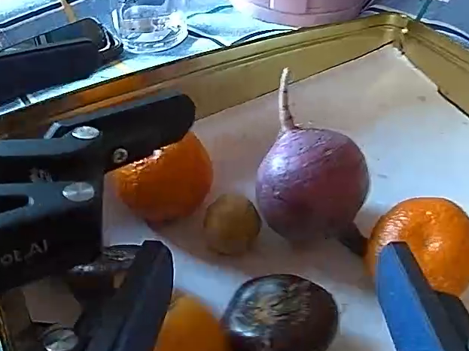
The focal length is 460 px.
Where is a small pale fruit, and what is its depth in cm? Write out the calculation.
Position in the image: (230, 219)
Opposite edges: (232, 194), (232, 255)
Span in pixels = 255 − 194 = 61 px
True span ≈ 2.7 cm
Distance from the camera = focal length × true span / span in pixels = 460 × 2.7 / 61 = 20.4 cm
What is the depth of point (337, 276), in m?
0.195
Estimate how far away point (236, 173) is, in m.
0.244
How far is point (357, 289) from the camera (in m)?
0.189
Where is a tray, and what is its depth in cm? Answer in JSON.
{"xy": [436, 118], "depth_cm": 29.0}
